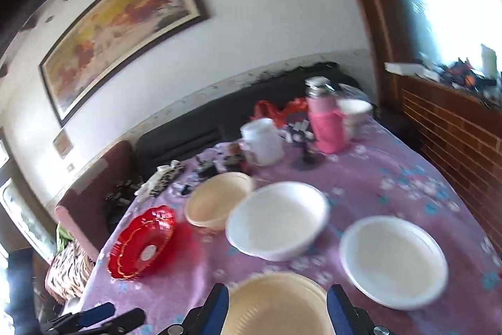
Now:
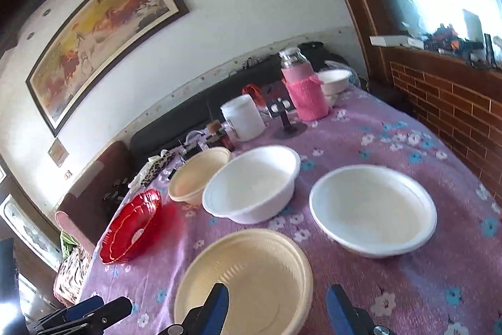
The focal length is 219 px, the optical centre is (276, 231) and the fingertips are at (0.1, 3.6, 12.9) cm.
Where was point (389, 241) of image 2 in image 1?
[405, 293]
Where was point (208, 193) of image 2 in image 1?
[231, 225]
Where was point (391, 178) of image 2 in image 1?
[411, 233]
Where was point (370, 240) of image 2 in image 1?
[389, 290]
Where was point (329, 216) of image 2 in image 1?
[354, 265]
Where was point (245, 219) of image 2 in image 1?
[271, 258]
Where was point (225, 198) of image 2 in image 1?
[250, 233]
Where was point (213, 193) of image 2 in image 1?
[237, 226]
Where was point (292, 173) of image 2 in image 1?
[319, 216]
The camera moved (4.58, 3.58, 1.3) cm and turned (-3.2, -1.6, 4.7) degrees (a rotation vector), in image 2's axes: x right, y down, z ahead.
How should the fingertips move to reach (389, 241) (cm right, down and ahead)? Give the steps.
In image 1: (405, 293)
Lens distortion: too large to triangulate
Depth by eye ≈ 20.9 cm
Right of the camera ≈ 11.9 cm
Down from the camera ≈ 1.1 cm
Offset = (right, down, depth) - fingertips = (11.9, 1.1, 20.9) - (0.1, 3.6, 12.9) = (11.8, -2.5, 8.0) cm
Between the fingers? no
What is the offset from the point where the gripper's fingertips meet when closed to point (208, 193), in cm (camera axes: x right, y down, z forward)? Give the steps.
In image 1: (231, 225)
Lens distortion: too large to triangulate
Depth by eye ≈ 32.5 cm
Right of the camera ≈ -10.6 cm
Down from the camera ≈ -5.9 cm
Offset = (right, down, depth) - fingertips = (-10.6, -5.9, 32.5) - (0.1, 3.6, 12.9) = (-10.7, -9.5, 19.6) cm
Between the fingers? no
